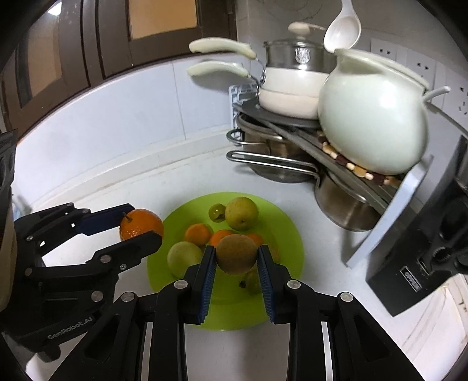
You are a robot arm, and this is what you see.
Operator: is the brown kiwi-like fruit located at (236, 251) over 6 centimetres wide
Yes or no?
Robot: no
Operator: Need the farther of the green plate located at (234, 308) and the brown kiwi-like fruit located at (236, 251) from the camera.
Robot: the green plate
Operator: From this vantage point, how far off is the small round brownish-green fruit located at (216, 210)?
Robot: 27.9 centimetres
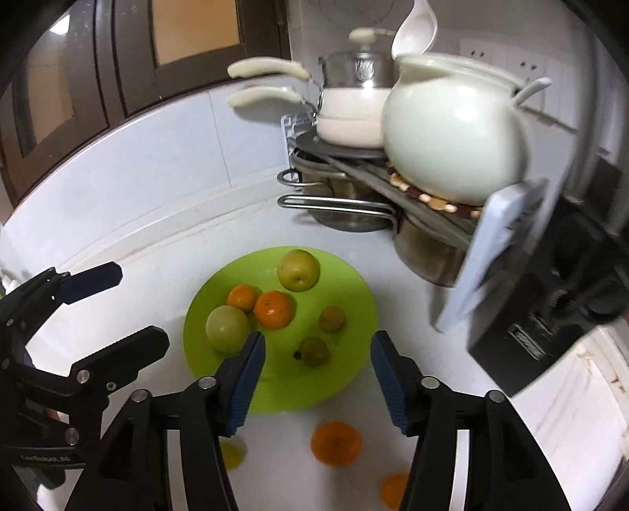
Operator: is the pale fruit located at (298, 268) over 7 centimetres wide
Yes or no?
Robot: no
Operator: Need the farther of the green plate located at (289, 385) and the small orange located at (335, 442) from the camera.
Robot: the green plate
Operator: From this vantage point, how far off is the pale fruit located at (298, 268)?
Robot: 27.2 centimetres
